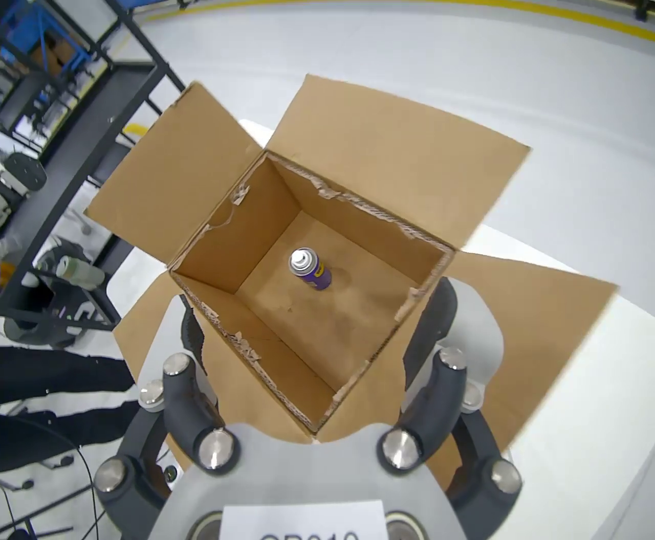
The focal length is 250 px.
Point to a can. (309, 269)
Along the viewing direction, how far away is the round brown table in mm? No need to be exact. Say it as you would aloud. round brown table not visible
